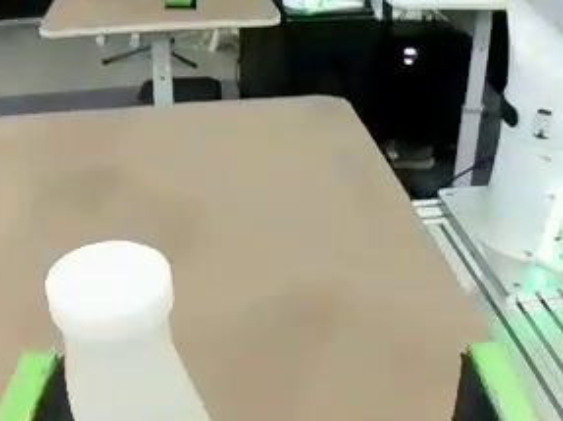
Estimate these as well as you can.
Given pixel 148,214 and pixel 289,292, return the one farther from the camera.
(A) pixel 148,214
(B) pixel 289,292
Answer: A
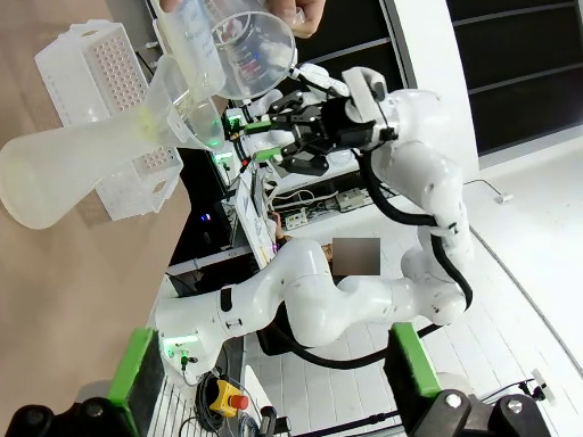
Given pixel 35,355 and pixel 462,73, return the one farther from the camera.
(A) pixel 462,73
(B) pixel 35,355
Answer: A
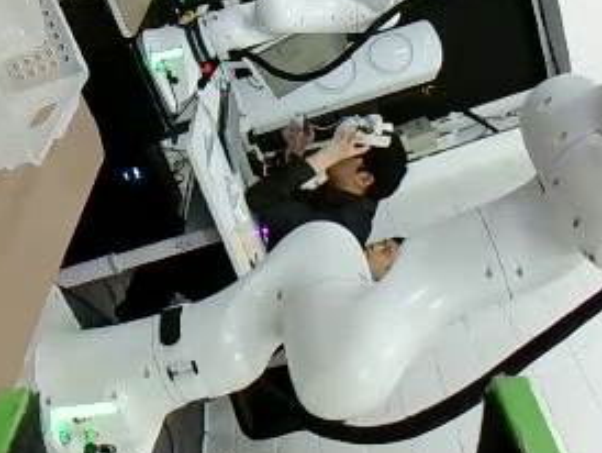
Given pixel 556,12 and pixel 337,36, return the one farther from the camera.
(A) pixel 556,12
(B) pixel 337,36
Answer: A
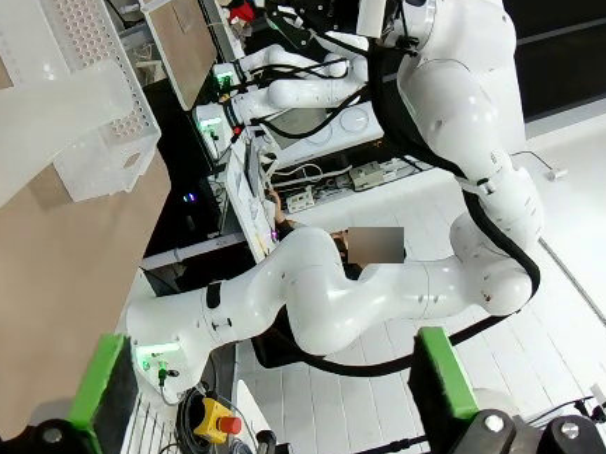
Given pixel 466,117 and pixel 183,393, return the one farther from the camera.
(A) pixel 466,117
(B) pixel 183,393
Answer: B
